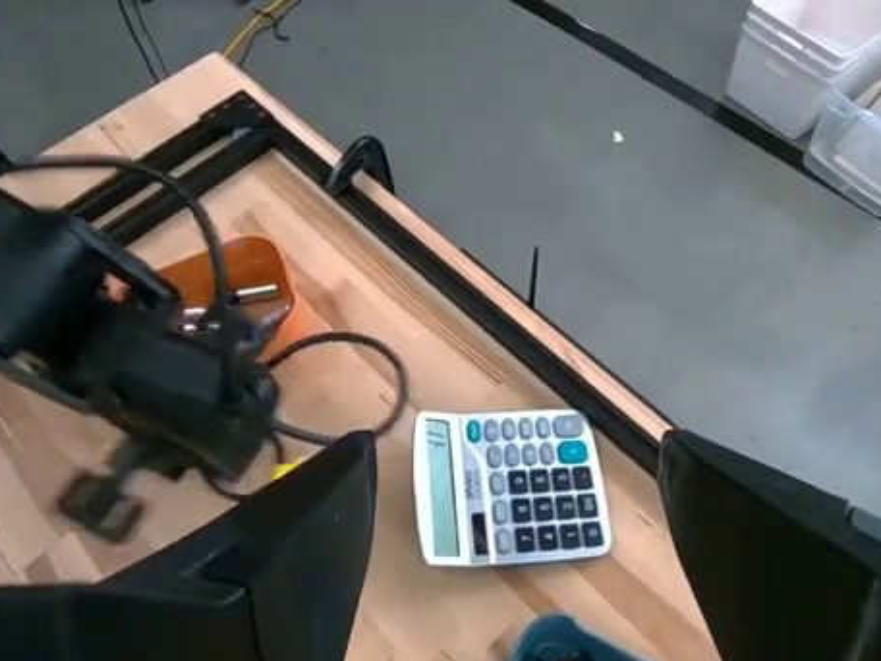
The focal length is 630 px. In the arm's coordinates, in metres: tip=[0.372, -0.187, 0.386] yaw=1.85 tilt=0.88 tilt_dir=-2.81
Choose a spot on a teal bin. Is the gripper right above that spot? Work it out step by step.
Teal bin: at (553, 638)
Where the gripper would land: (519, 638)
Offset right in the image ≈ 0.025 m
Offset up in the image ≈ 0.002 m
Image right, in the arm's axes = (cos(yaw), sin(yaw)) = (cos(1.85), sin(1.85)) = (-0.276, 0.961)
Image up, in the arm's axes = (-sin(yaw), cos(yaw)) = (-0.961, -0.276)
Move = offset right · image right + offset up · image up = 0.025 · (-0.276, 0.961) + 0.002 · (-0.961, -0.276) = (-0.009, 0.023) m
Target = tip + move = (0.372, -0.187) + (-0.009, 0.023) = (0.363, -0.164) m
Length of the move = √((-0.009)² + 0.023²) = 0.025 m
Lined up (within 0.02 m)? 0.025 ≥ 0.02, so no
